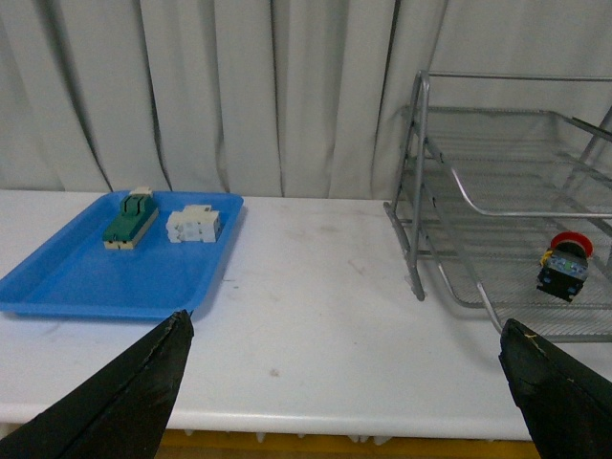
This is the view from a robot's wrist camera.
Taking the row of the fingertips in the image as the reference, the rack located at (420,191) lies above it.
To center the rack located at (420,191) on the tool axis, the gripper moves 14.3 cm right and 13.3 cm down.
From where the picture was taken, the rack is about 50.4 cm away.
